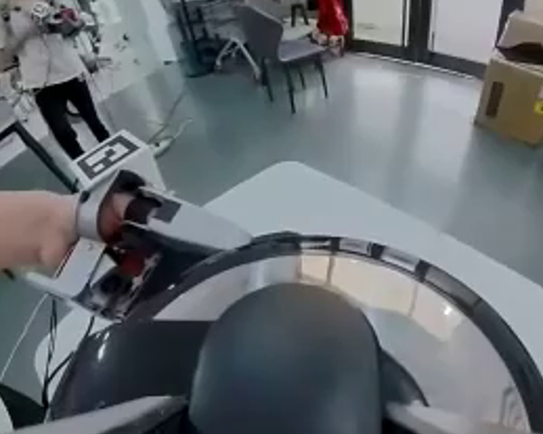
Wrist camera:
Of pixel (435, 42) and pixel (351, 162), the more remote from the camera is pixel (435, 42).
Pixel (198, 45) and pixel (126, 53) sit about 2.0 m from each other.
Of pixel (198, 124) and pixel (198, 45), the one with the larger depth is pixel (198, 45).
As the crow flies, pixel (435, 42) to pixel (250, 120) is 1.9 m.
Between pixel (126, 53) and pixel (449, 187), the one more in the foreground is pixel (449, 187).
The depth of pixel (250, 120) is 2.5 m.
